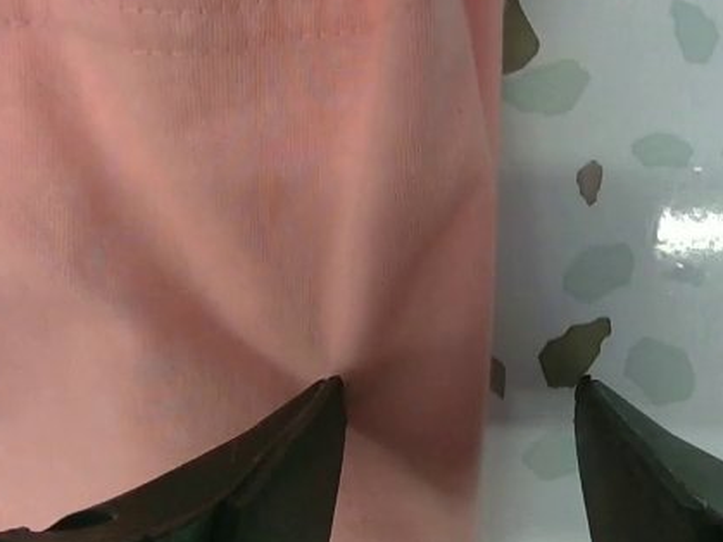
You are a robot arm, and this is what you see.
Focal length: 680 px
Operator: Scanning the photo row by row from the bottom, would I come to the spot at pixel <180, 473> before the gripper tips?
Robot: Yes.
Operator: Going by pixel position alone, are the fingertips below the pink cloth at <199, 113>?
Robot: Yes.
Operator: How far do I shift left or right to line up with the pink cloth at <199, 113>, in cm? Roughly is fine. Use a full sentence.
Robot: The TCP must translate sideways to align with the pink cloth at <199, 113>, by 5cm left.
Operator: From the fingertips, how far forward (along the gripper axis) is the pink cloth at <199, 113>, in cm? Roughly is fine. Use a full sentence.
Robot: The along-axis distance from the fingertips to the pink cloth at <199, 113> works out to 4cm.
